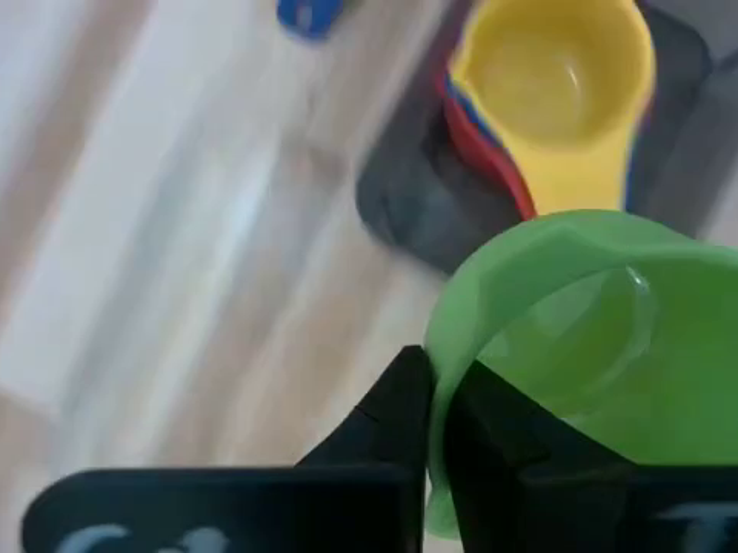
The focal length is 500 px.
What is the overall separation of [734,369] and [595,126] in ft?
0.43

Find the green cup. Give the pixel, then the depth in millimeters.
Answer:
(643, 338), 121 millimeters

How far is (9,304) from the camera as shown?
0.867 feet

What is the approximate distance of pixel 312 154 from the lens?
0.864ft

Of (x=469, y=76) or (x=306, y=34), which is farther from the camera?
(x=306, y=34)

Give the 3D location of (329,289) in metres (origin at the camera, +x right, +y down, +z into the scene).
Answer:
(-0.020, 0.007, 0.262)

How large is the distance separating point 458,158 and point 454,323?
0.601ft

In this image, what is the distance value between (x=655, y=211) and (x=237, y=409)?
9.63 inches

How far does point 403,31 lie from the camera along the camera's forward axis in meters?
0.26

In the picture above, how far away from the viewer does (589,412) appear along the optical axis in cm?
12.6

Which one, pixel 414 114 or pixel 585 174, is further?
pixel 414 114

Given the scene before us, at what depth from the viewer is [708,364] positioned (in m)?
0.11

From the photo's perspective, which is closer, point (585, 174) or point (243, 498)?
point (243, 498)

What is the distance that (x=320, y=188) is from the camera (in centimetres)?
26.3

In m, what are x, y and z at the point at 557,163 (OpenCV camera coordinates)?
(0.075, -0.045, 0.195)

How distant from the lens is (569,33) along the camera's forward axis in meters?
0.21

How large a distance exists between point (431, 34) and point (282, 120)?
92mm

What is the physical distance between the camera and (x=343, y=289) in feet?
0.86
